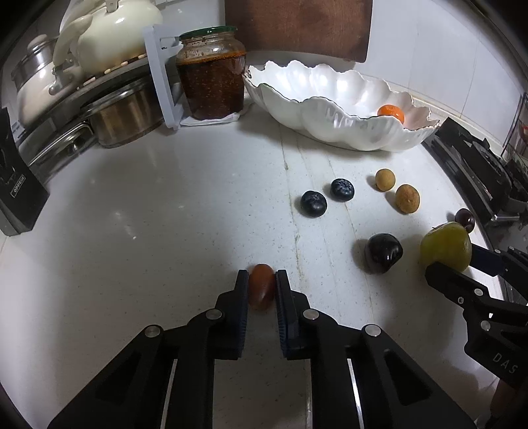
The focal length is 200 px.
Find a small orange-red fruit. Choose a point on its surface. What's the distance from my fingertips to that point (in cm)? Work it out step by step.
Where the fingertips would meet: at (260, 276), depth ~ 13.1 cm
Small orange-red fruit: at (262, 288), depth ~ 11.2 cm
Ahead = object depth - fingertip depth = 11.2 - 13.1 = -1.9 cm
Right of the fingertips ~ 0.1 cm
Down from the fingertips ~ 0.2 cm
Distance = sqrt(ahead**2 + right**2 + down**2) = sqrt((-1.9)**2 + 0.1**2 + 0.2**2) = 1.9 cm
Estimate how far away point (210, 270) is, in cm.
13.5
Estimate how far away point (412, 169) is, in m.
0.204
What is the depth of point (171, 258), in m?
0.141
